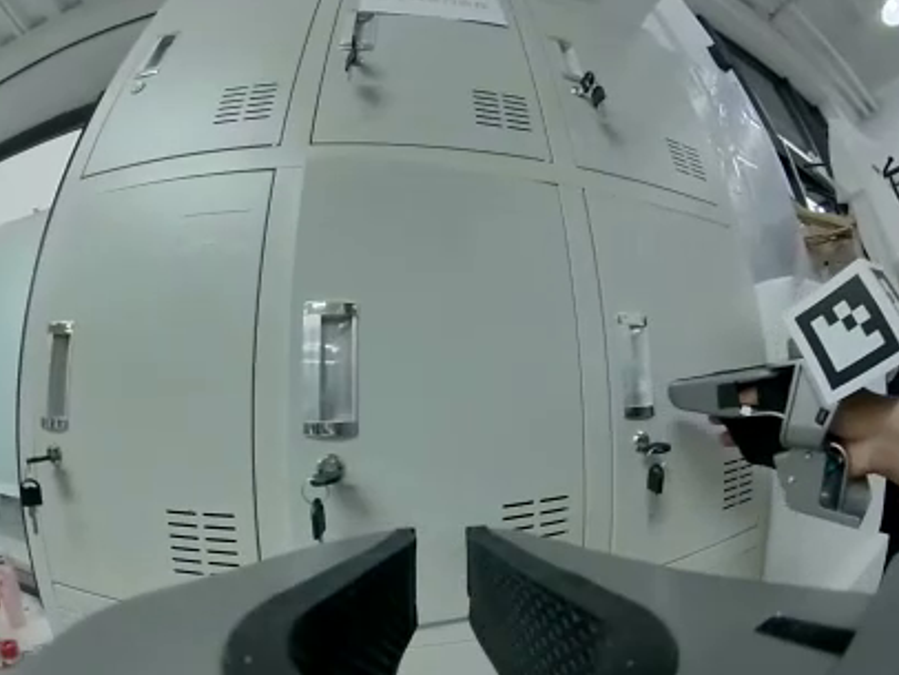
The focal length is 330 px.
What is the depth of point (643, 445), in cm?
30.8
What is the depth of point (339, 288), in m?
0.275
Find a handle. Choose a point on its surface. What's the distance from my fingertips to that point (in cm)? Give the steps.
Where the fingertips would meet: pixel (462, 518), depth ≈ 11.0 cm
Handle: pixel (331, 322), depth ≈ 26.6 cm
Ahead = object depth - fingertip depth = 26.6 - 11.0 = 15.6 cm
Right of the fingertips ≈ -9.7 cm
Down from the fingertips ≈ -8.9 cm
Distance = √(ahead² + right² + down²) = √(15.6² + (-9.7)² + (-8.9)²) = 20.4 cm
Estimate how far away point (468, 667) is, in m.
0.255
